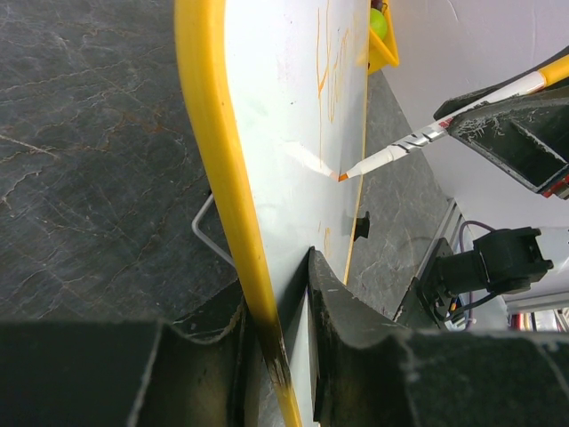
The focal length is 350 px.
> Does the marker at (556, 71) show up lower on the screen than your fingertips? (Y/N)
N.
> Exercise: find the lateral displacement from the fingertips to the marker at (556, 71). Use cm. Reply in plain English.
Measured left/right from the fingertips, the marker at (556, 71) sits 15.6 centimeters right.
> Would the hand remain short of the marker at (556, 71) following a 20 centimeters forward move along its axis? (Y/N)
N
